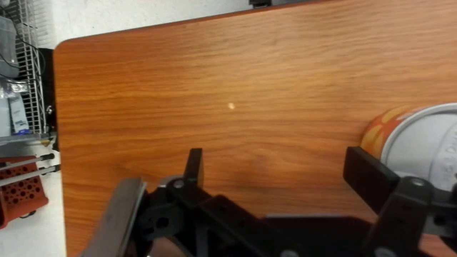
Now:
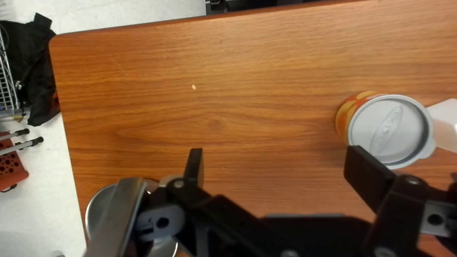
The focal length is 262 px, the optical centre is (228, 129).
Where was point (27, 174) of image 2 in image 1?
[47, 200]
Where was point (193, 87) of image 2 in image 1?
[231, 106]
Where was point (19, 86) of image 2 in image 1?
[49, 111]
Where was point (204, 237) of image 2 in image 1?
on the gripper
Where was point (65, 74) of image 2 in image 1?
[68, 87]
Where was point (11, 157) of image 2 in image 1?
[34, 182]
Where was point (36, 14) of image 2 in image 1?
hidden
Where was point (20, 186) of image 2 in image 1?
[39, 212]
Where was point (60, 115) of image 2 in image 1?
hidden
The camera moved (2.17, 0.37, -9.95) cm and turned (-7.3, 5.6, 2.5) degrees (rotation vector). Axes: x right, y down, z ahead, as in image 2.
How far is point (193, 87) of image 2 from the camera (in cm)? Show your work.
In image 1: (231, 106)
Lens distortion: small
Without the rotation = (231, 106) rotated by (7.3, -5.6, -2.5) degrees = (203, 72)
Disparity in y = 72 - 87 = -15 px
Pixels from centre = 72 - 129 = -57 px
Depth = (focal length * move down - pixels from centre * move ahead) / disparity = (262 * 0.37 - (-57) * (-9.95)) / (-15) = (96.94 - 567.15) / (-15) = -470.21 / (-15) = 31.3 cm
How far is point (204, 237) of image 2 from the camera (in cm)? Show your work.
In image 1: it moves with the camera, so can't triangulate
Depth ~ 9.6 cm
